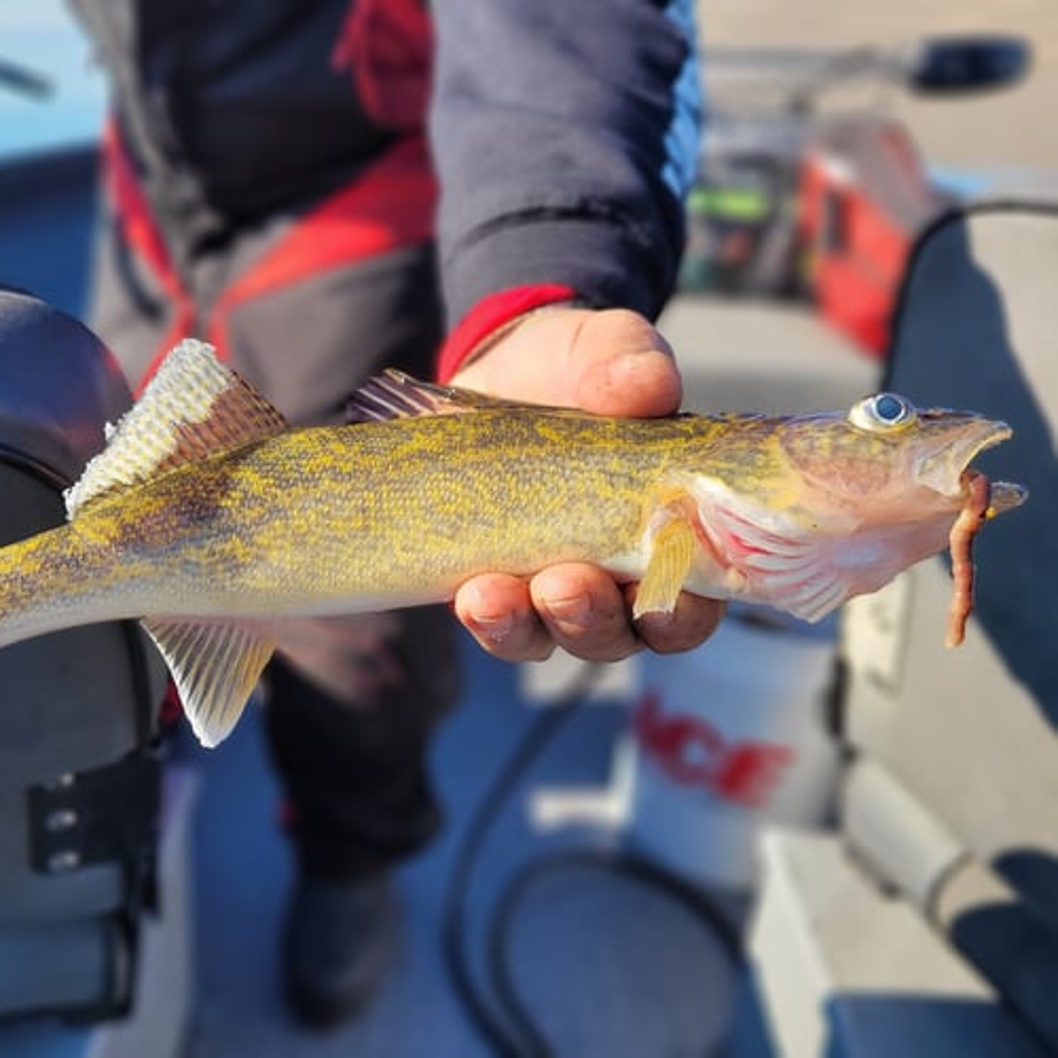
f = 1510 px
**Question:** nearer the camera? the spot at [606, 703] or the spot at [559, 902]
Answer in JSON.
**Answer:** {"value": "spot at [559, 902]"}

**Question:** nearer the camera? the dark shoe or the spot at [274, 589]
Answer in JSON.
**Answer:** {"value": "spot at [274, 589]"}

**Question:** I'd like the distance from the camera to the spot at [731, 735]. Measure in m. A rough figure will do. Answer in JSON.
**Answer:** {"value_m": 1.7}

**Question:** What distance separates the dark shoe at pixel [337, 946] from the spot at [274, 589]? Measure in m. A rough figure will do. Answer in JSON.
**Answer:** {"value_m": 0.8}

**Question:** What's the length of the vector from the spot at [606, 703] to the spot at [559, 902]? Measure in m. A rough figure will do. Answer in JSON.
**Answer:** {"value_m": 0.5}

